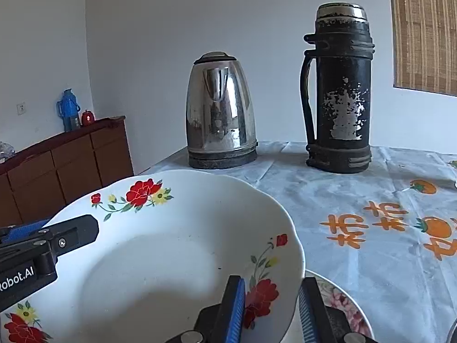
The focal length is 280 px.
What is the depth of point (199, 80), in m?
0.522
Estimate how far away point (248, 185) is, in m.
0.184
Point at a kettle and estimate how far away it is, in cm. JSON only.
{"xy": [220, 116], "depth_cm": 55.3}
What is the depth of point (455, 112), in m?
1.445
